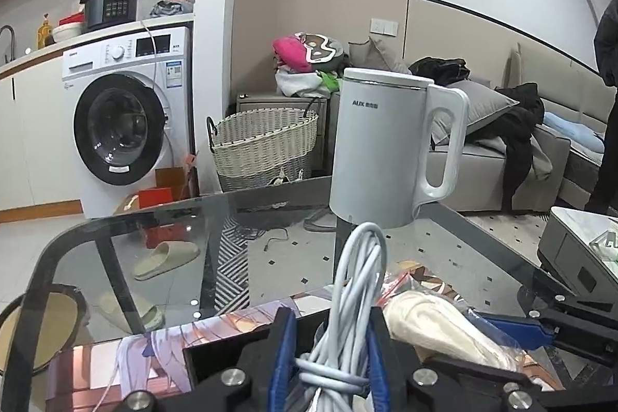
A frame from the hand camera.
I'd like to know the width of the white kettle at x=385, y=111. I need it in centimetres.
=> 18
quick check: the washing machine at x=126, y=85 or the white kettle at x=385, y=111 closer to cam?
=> white kettle
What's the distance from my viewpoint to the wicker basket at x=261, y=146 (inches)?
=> 42
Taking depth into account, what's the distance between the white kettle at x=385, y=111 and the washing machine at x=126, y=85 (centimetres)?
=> 110
